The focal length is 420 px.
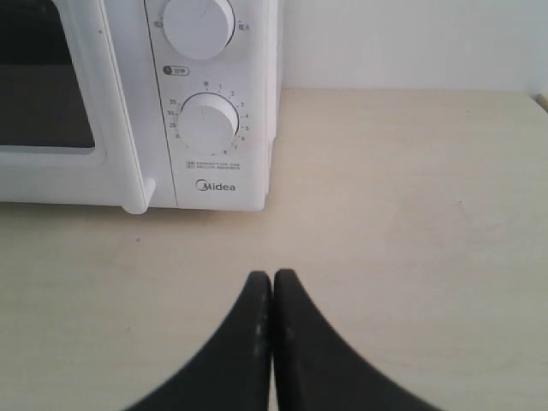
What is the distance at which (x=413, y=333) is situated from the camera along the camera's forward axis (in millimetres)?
313

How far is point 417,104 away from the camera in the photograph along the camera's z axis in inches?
25.55

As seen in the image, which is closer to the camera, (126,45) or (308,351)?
(308,351)

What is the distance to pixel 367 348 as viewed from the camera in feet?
0.99

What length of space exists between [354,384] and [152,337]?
0.27 metres

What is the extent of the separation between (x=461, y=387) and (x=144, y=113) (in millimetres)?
303

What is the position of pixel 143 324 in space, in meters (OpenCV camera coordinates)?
(-0.096, 0.103, 0.316)

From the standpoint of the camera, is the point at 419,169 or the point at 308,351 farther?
the point at 419,169

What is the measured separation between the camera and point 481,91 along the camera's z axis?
0.69 m

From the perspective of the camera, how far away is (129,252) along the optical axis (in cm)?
37.8

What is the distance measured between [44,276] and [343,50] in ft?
1.68

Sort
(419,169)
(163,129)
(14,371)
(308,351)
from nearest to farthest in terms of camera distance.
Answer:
(308,351) → (14,371) → (163,129) → (419,169)

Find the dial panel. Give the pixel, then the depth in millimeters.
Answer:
(211, 102), 320 millimeters

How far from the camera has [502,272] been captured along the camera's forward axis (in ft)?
1.19

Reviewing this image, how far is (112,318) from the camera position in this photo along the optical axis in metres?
0.32

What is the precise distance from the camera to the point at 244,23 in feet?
0.96

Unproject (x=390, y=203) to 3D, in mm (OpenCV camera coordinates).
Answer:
(124, 17, 443)

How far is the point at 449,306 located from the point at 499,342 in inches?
1.59
